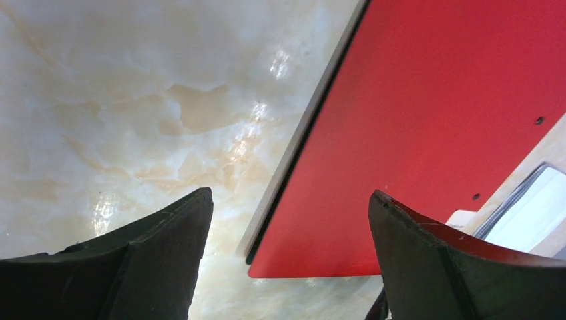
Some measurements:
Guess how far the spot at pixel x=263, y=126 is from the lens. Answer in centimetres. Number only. 18.0
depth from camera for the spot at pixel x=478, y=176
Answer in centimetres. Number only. 29.3
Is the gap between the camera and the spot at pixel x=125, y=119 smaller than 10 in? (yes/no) yes
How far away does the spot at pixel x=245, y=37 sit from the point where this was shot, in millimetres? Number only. 147
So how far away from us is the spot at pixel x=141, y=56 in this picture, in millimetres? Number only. 135
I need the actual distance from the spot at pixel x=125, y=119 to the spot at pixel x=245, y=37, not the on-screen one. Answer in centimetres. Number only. 7.5
